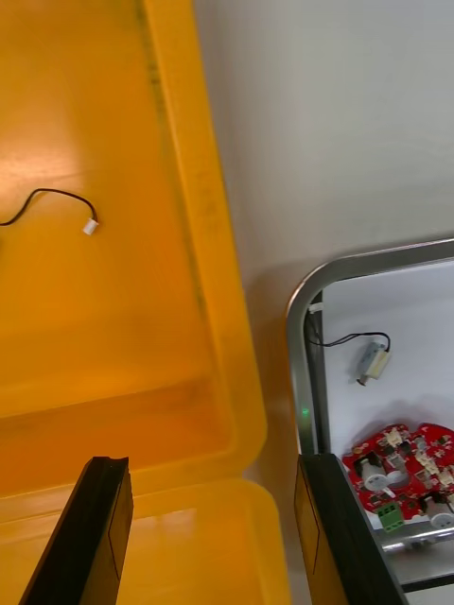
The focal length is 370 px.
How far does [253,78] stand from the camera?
19.4cm

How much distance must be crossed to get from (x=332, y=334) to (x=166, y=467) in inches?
4.99

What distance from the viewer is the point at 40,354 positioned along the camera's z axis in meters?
0.227

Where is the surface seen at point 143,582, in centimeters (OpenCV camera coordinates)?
(-5.8, 22.4, 28.4)

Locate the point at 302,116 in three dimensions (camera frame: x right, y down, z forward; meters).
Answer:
(0.046, -0.096, 0.201)

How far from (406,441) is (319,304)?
0.117 meters

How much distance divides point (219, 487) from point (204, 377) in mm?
69

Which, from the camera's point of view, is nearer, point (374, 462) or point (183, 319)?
point (183, 319)

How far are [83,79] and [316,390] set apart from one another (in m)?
0.226

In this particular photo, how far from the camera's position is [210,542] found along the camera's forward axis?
27.8cm

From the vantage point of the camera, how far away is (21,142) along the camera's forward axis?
0.193m

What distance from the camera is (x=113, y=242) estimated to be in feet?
0.693

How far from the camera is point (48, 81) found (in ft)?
0.611

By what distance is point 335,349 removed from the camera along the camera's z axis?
0.784 feet

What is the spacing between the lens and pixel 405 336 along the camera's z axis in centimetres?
24.0

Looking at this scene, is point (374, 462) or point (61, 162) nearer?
point (61, 162)

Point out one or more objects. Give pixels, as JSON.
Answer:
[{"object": "black cable", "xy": [49, 190]}]

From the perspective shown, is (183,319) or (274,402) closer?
(183,319)
